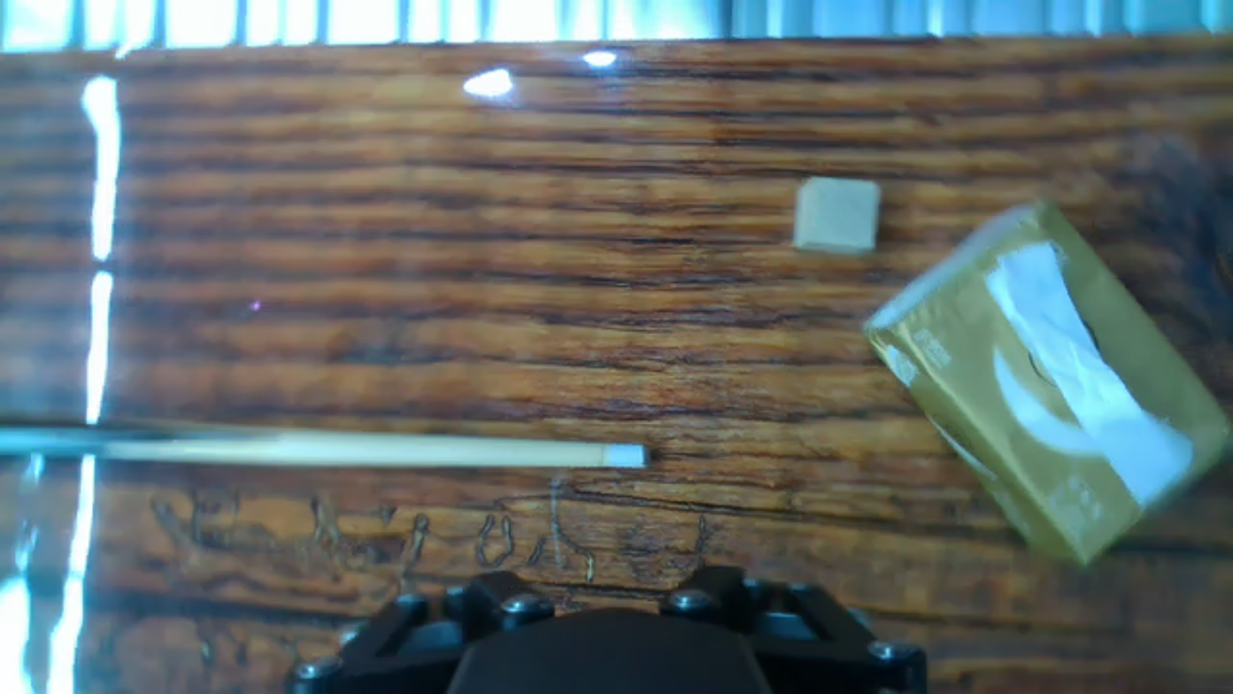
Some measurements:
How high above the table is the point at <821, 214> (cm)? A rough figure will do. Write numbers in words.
Three centimetres
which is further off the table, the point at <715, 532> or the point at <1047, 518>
The point at <1047, 518>
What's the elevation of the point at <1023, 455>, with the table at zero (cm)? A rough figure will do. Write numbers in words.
Five centimetres
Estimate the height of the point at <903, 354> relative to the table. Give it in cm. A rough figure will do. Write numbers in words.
Four centimetres
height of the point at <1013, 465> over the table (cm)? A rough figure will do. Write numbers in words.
Five centimetres
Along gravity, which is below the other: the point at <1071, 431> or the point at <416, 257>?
The point at <416, 257>
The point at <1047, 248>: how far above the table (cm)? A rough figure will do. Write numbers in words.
Six centimetres
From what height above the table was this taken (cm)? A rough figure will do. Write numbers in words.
Forty-three centimetres
